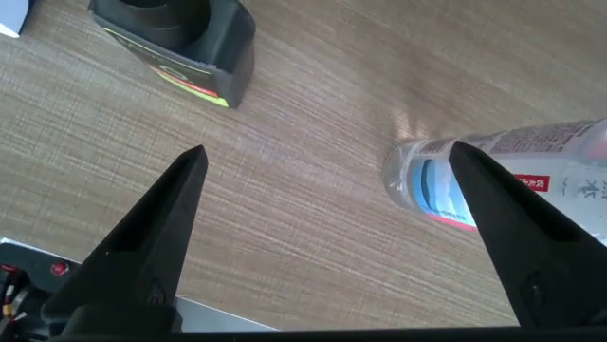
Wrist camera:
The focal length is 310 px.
Checking: how far is the spot at [344, 272] from my camera right now?
a. 9.6 inches
b. 6.7 inches

a

When you look at this photo, can you tell me which of the two, the spot at [25, 232] or the spot at [448, 268], is positioned farther away from the camera that took it?
a. the spot at [448, 268]
b. the spot at [25, 232]

a

What's the depth of the spot at [489, 66] in this frame?
a. 10.4 inches
b. 2.7 inches
c. 4.2 inches
d. 6.6 inches

a

Is the spot at [311, 92] less than 20 inches out from the lens?
a. No
b. Yes

b

